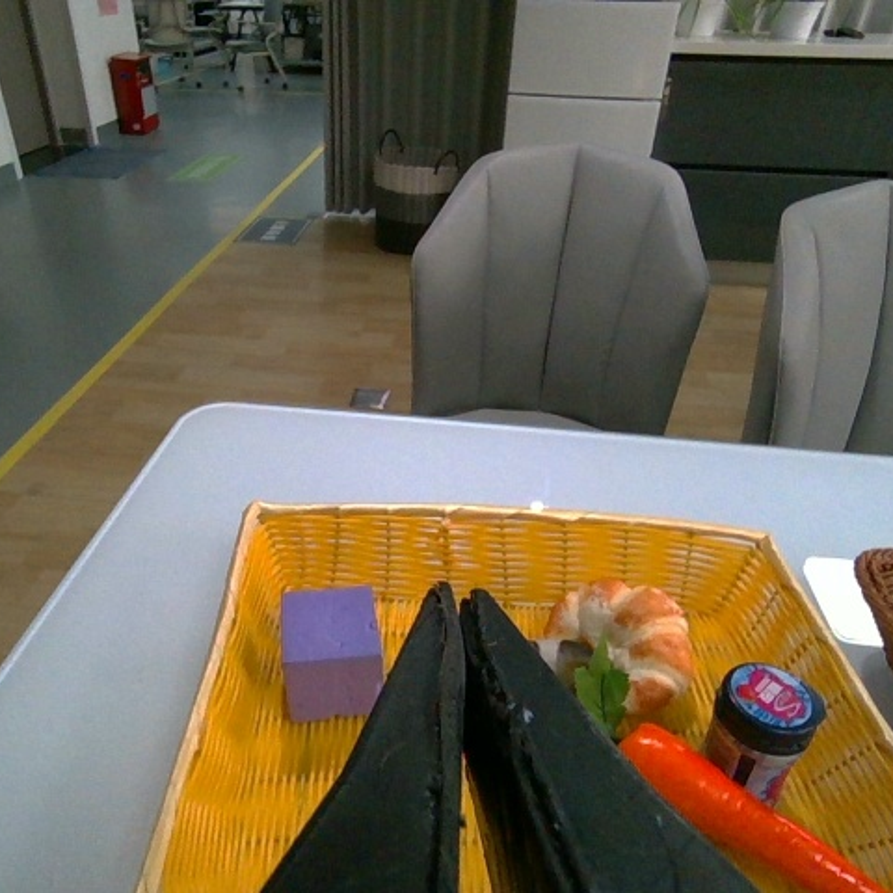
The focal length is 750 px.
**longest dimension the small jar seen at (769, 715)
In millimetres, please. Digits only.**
64

